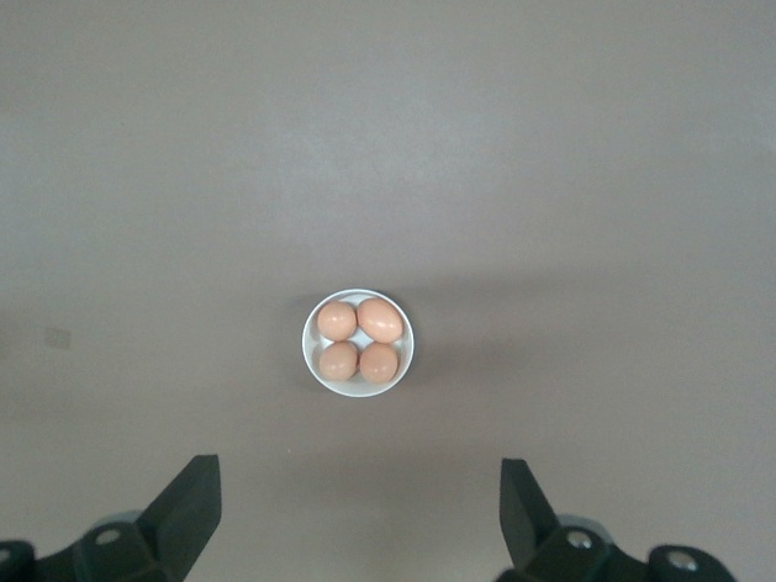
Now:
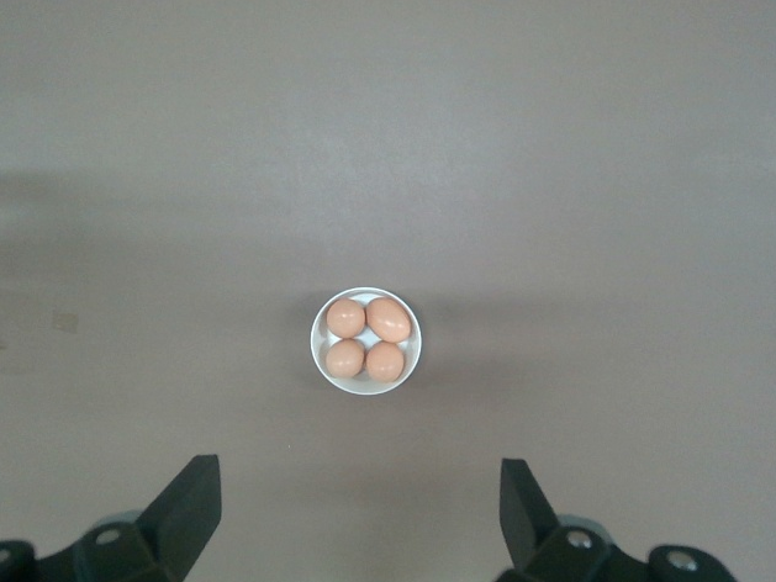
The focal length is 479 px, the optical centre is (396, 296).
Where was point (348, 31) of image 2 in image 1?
[322, 27]
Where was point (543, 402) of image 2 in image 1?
[541, 394]
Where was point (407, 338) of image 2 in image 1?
[400, 337]
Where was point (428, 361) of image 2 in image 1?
[423, 359]
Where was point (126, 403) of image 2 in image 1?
[124, 416]
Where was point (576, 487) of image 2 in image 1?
[579, 478]
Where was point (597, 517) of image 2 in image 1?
[601, 506]
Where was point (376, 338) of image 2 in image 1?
[369, 339]
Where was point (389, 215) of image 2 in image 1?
[375, 213]
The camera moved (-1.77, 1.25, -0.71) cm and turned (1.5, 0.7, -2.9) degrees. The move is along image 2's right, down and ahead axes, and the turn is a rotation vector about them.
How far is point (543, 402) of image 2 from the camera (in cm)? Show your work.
Match in image 1: (541, 394)
Lens distortion: small
With the camera's turn undone = (541, 394) rotated by (-1.5, -0.7, 2.9) degrees = (530, 414)
Shift in x = 530 - 543 = -13 px
Pixels from centre = 530 - 396 = 134 px
Depth = (focal length · move right - pixels from centre · move ahead) / shift = (479 · (-1.77) - 134 · (-0.71)) / (-13) = (-847.83 - (-95.14)) / (-13) = -752.69 / (-13) = 57.9 cm
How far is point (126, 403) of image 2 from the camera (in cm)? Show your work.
Match in image 1: (124, 416)
Lens distortion: small
With the camera's turn undone = (124, 416) rotated by (-1.5, -0.7, 2.9) degrees = (108, 416)
Shift in x = 108 - 126 = -18 px
Pixels from centre = 108 - 396 = -288 px
Depth = (focal length · move right - pixels from centre · move ahead) / shift = (479 · (-1.77) - (-288) · (-0.71)) / (-18) = (-847.83 - 204.48) / (-18) = -1052.31 / (-18) = 58.5 cm
